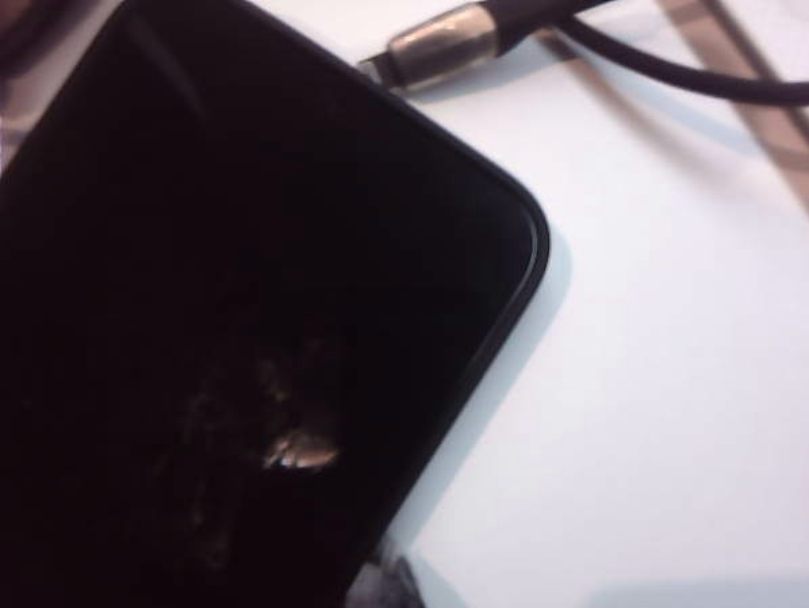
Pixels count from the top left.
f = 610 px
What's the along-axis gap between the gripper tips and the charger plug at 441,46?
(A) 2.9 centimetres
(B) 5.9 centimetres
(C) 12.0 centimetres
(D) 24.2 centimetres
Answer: B
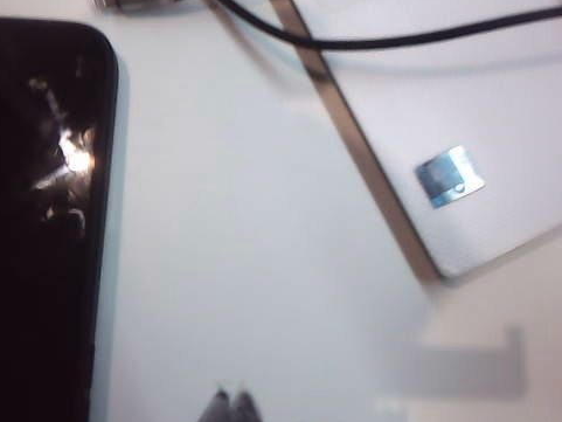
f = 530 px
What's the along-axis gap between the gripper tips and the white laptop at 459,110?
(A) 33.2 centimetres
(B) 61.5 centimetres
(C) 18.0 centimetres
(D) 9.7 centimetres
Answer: D
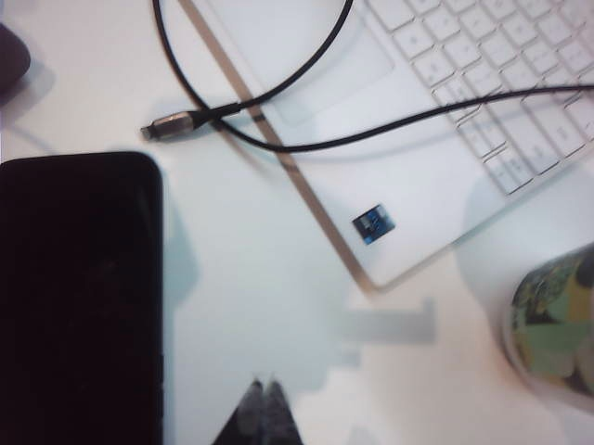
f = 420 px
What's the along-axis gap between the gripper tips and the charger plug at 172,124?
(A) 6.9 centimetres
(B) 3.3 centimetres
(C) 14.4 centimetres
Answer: C
